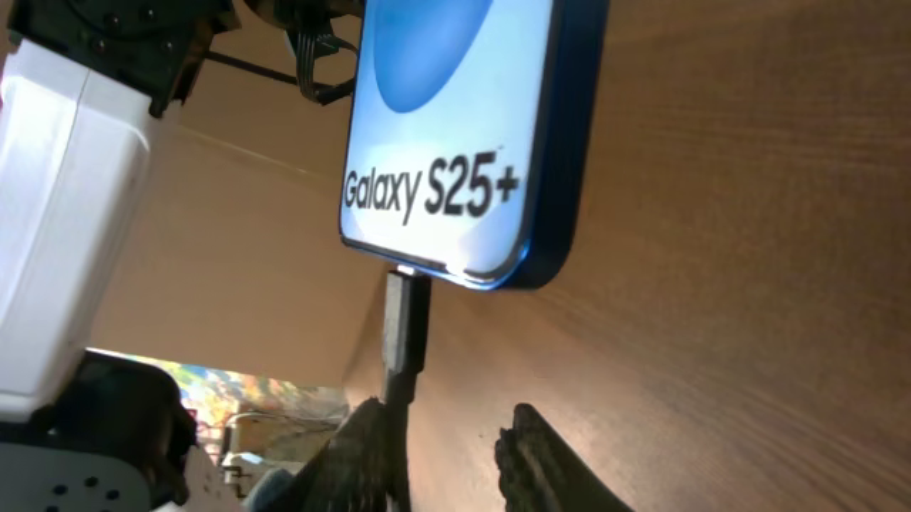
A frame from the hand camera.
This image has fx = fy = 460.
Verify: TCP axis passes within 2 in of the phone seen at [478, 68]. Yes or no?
no
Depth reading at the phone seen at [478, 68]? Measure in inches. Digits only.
2.8
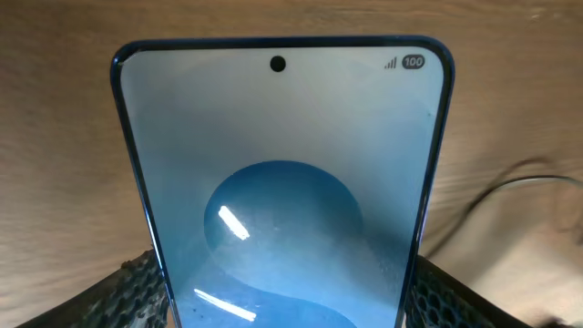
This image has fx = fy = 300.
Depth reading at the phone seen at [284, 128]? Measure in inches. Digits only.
2.7
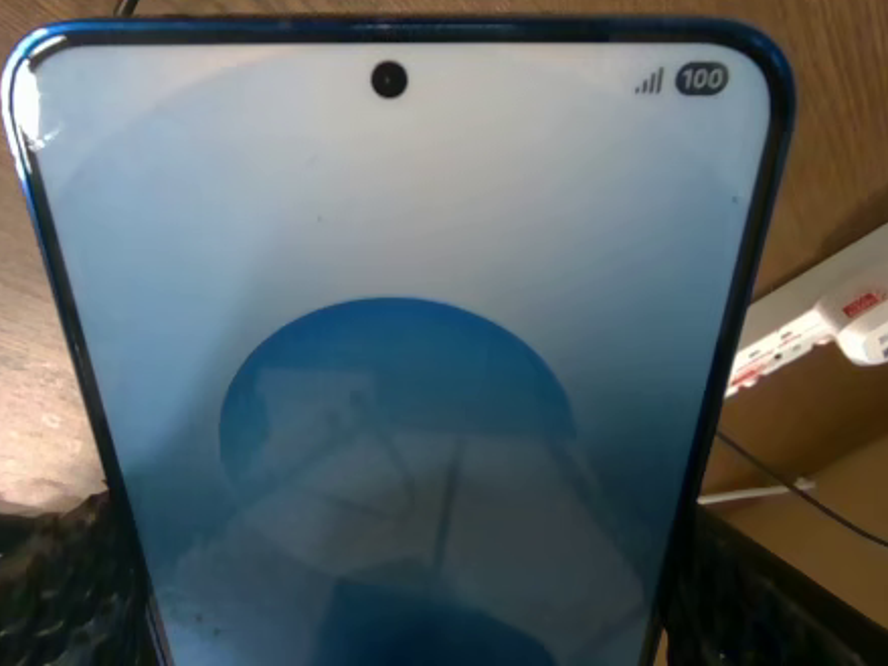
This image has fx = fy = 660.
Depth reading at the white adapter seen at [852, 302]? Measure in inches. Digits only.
15.1
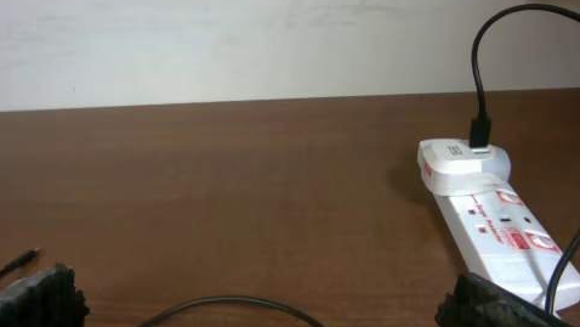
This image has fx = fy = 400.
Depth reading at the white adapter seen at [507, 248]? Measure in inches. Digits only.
11.5
